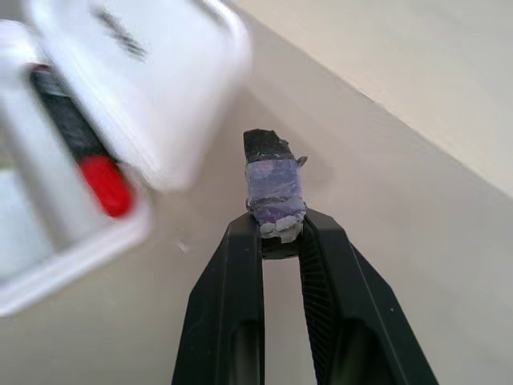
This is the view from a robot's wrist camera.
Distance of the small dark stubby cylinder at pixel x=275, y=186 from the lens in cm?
8.9cm
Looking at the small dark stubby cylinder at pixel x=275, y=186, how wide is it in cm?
1.5cm
